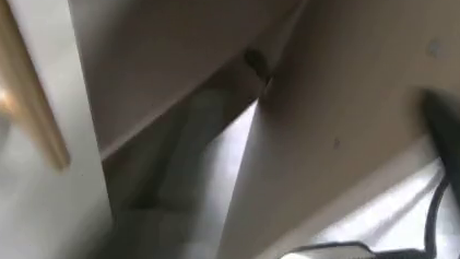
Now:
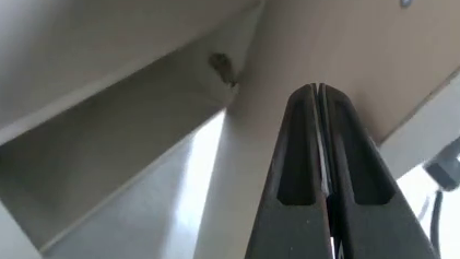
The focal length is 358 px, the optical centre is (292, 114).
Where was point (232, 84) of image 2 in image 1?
[266, 78]
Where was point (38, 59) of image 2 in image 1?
[134, 75]
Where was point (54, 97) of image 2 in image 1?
[152, 109]
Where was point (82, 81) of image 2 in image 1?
[171, 93]
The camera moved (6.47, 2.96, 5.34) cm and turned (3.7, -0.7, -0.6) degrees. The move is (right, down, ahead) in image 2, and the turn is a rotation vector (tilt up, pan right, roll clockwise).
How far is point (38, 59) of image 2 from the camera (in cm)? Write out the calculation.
In image 1: (134, 75)
Lens distortion: small
Corrected for the turn = (134, 75) rotated by (-3.7, 0.7, 0.6) degrees = (140, 97)
Shift in x = 140 − 38 = 102 px
Pixels from centre = 140 − 292 = -152 px
Depth = (focal length × move right − pixels from centre × move ahead) / shift = (358 × 6.47 − (-152) × 5.34) / 102 = (2316.26 − (-811.68)) / 102 = 3127.94 / 102 = 30.7 cm
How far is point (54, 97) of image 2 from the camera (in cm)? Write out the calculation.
In image 1: (152, 109)
Lens distortion: small
Corrected for the turn = (152, 109) rotated by (-3.7, 0.7, 0.6) degrees = (157, 131)
Shift in x = 157 − 54 = 103 px
Pixels from centre = 157 − 292 = -135 px
Depth = (focal length × move right − pixels from centre × move ahead) / shift = (358 × 6.47 − (-135) × 5.34) / 103 = (2316.26 − (-720.9)) / 103 = 3037.16 / 103 = 29.5 cm
